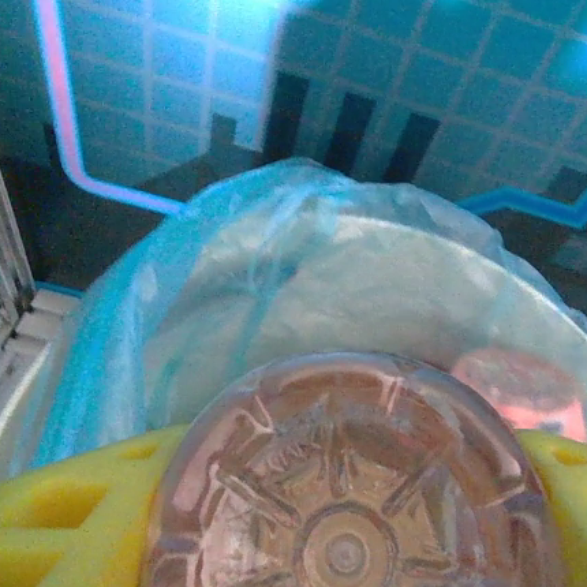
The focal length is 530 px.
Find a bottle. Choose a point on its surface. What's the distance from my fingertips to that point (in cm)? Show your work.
Where the fingertips would meet: at (352, 459), depth ≈ 9.3 cm
Bottle: at (346, 483), depth ≈ 6.8 cm
Ahead = object depth - fingertip depth = 6.8 - 9.3 = -2.5 cm
Right of the fingertips ≈ -0.1 cm
Down from the fingertips ≈ -0.6 cm
Straight-line distance = √(ahead² + right² + down²) = √((-2.5)² + (-0.1)² + (-0.6)²) = 2.6 cm
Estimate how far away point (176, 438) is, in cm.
8.0
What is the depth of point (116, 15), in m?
0.308
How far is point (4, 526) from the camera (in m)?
0.063
